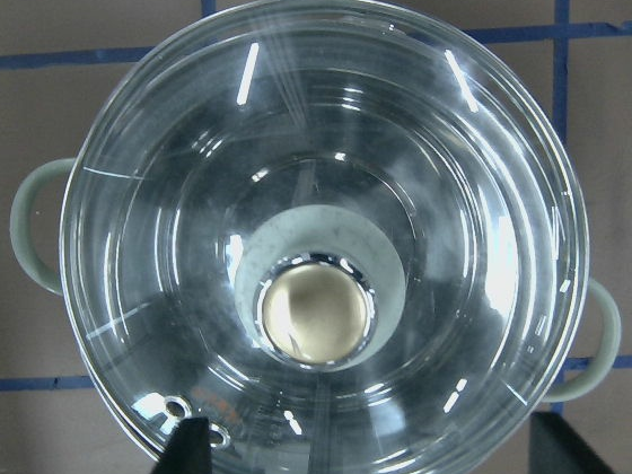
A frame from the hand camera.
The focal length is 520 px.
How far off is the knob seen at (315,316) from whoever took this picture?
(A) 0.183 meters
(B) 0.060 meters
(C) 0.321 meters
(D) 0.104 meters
(A)
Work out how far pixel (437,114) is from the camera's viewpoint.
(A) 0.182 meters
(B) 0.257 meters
(B)
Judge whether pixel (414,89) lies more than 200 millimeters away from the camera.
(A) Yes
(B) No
(A)
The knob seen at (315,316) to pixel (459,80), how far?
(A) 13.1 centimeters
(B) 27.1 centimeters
(A)
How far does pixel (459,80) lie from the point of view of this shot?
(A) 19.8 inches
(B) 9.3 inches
(B)
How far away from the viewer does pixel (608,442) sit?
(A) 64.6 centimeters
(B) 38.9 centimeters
(B)
